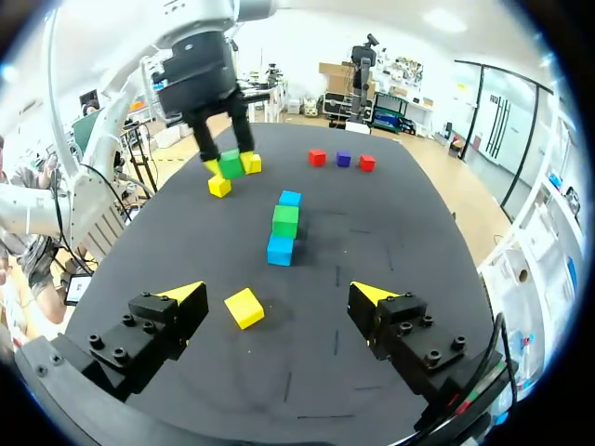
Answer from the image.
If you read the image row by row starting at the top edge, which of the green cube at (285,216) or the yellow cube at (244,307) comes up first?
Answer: the green cube
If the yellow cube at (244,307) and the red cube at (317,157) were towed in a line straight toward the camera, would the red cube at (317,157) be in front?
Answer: no
